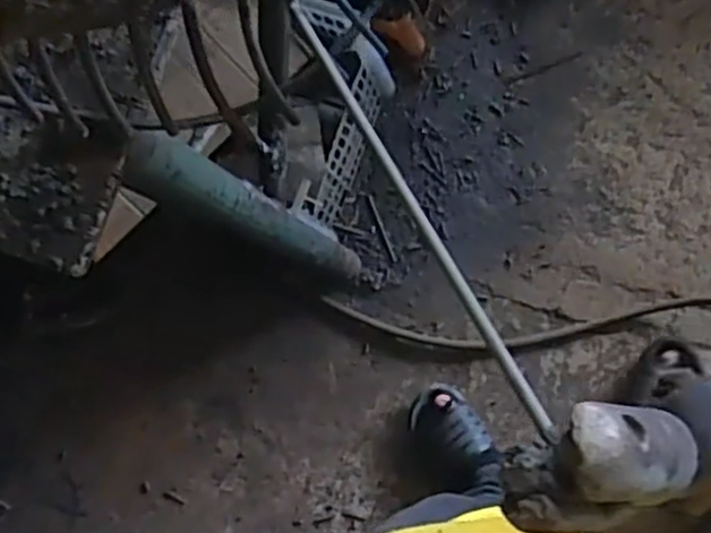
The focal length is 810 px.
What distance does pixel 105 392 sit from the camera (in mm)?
1304

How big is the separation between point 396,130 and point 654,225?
16.53 inches

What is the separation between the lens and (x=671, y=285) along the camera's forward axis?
1163 millimetres

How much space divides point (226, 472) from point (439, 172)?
0.566 metres

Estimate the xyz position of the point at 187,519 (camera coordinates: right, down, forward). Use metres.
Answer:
(-0.255, 0.388, 1.265)

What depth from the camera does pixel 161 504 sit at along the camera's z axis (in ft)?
4.179

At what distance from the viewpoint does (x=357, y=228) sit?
1255mm

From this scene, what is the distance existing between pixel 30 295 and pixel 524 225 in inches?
30.06

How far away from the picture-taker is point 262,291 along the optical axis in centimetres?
126.1

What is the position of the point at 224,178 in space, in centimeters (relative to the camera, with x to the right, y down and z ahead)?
(-10.1, -6.9, 63.9)

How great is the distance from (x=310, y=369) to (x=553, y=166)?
1.597ft

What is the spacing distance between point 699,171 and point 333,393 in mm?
652

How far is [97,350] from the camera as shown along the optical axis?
1.299 m

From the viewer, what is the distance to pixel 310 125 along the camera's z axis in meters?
1.104

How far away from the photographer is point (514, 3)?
125.1 centimetres

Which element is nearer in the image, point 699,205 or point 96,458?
point 699,205

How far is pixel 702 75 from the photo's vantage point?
1.192 m

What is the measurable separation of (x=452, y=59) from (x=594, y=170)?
28.6 cm

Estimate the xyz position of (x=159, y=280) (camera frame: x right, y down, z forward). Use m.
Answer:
(-0.299, 0.021, 1.270)
